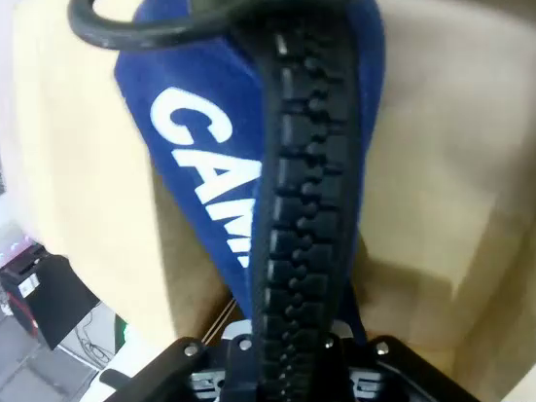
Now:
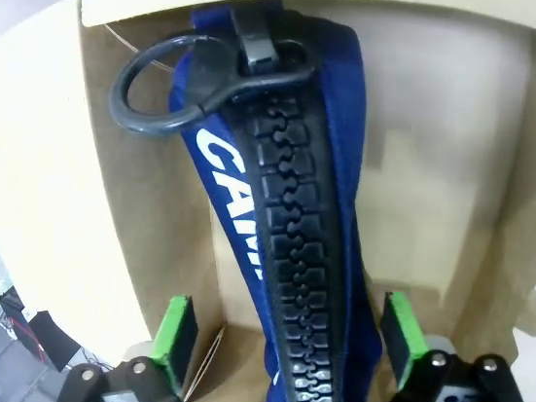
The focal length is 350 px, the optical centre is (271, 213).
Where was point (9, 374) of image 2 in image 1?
[0, 349]
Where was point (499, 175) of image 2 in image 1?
[531, 176]
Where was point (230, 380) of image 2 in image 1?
hidden
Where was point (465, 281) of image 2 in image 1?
[487, 282]
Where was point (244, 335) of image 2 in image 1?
hidden
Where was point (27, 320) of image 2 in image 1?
[24, 295]
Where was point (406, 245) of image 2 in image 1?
[434, 240]
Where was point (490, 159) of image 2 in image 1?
[524, 159]
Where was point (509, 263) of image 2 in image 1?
out of view
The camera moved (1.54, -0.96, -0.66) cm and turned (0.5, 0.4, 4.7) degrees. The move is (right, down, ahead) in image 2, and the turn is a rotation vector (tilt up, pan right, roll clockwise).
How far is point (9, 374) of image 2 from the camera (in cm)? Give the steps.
Match in image 1: (0, 349)
Lens distortion: too large to triangulate
Estimated depth ≈ 262.4 cm
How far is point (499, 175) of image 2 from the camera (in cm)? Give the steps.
Match in image 1: (531, 176)
Lens distortion: too large to triangulate
Estimated depth ≈ 16.3 cm
